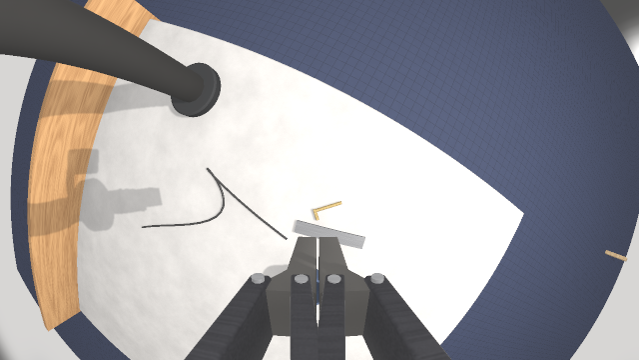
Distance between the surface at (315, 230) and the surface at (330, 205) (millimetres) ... 44
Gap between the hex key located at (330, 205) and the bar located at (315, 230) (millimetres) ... 7
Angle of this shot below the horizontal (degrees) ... 86
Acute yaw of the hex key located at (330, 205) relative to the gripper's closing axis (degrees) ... 18
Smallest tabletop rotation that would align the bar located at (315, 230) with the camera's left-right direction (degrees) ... 14
